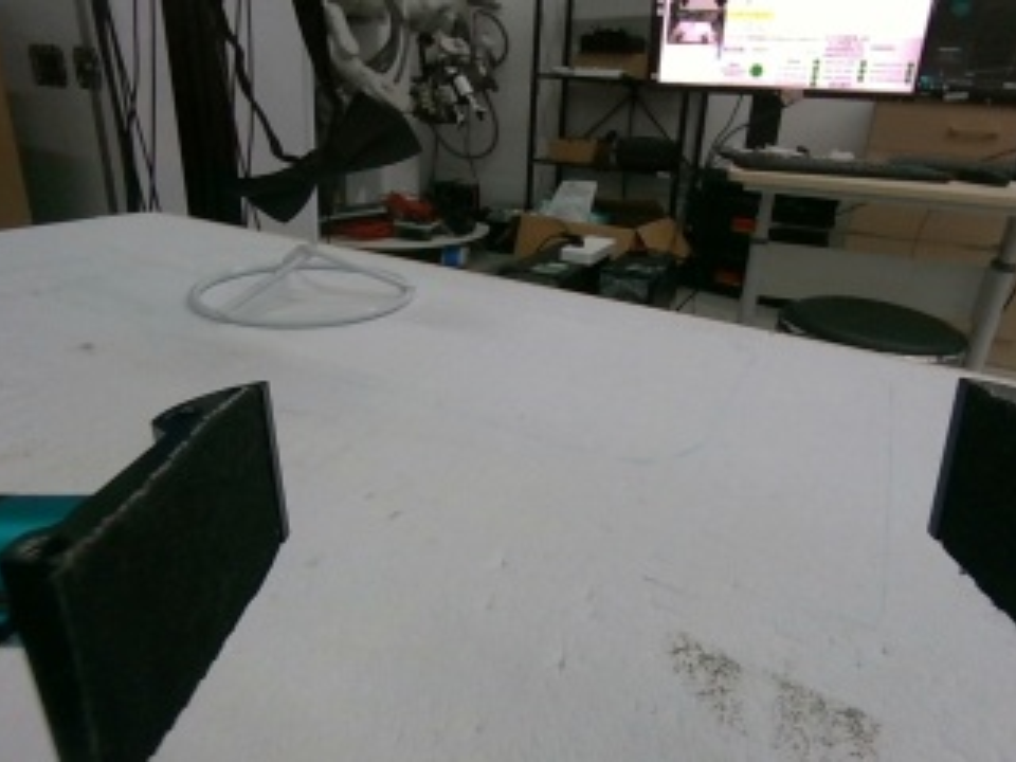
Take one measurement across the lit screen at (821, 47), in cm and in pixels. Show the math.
Actual size ≈ 57.6 cm
Edge pixels: (661, 47), (922, 47)
Apparent size = 922 - 661 = 261 px
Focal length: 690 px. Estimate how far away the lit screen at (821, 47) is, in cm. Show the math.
Depth = focal length · actual size / apparent size = 690 · 57.6 / 261 = 152.3 cm
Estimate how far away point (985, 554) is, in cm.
8.5
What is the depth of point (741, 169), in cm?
142.6
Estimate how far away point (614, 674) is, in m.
0.172
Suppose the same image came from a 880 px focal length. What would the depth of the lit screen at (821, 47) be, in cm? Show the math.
Depth = focal length · actual size / apparent size = 880 · 57.6 / 261 = 194.2 cm
